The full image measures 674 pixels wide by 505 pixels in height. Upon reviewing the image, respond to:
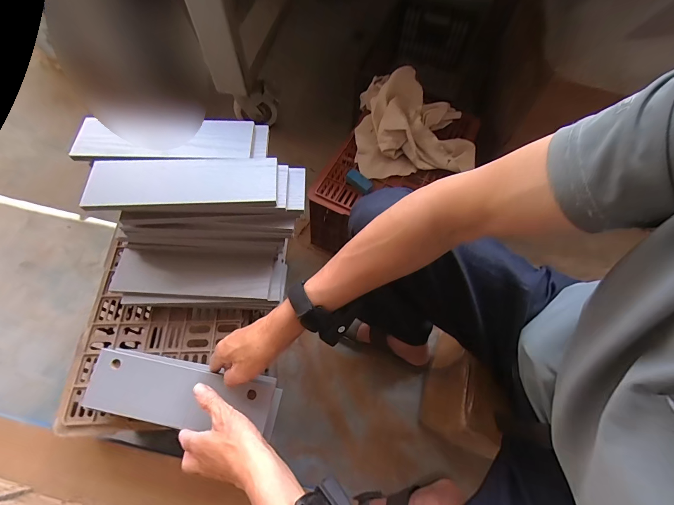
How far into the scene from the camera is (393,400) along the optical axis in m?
0.74

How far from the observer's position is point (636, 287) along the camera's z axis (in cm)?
22.3

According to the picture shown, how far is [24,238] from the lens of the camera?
0.87 m

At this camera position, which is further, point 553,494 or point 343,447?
point 343,447

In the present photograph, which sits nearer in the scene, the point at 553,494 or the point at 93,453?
the point at 553,494

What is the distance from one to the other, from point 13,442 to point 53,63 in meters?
1.17

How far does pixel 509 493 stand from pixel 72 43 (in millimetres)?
1391

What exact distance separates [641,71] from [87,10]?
1.43 meters

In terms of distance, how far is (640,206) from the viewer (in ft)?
0.66

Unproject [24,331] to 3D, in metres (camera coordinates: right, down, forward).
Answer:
(-0.762, 0.193, 0.764)

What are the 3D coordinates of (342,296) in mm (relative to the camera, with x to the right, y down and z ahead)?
(6, 52, 368)

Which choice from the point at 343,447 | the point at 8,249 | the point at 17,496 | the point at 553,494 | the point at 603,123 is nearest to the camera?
the point at 603,123

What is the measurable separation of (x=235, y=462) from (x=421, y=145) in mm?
682

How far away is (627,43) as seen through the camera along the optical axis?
74.7cm

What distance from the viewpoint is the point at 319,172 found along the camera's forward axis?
3.319 feet

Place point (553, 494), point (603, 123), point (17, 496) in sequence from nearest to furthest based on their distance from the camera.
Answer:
point (603, 123) → point (553, 494) → point (17, 496)

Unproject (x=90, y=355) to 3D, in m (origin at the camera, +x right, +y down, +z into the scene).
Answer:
(-0.425, 0.177, 0.541)

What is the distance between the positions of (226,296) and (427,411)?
1.650ft

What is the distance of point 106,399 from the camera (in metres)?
0.45

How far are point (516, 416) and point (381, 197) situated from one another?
32.7cm

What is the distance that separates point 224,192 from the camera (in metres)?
0.52

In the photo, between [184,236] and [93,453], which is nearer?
[184,236]

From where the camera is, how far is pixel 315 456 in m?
0.68
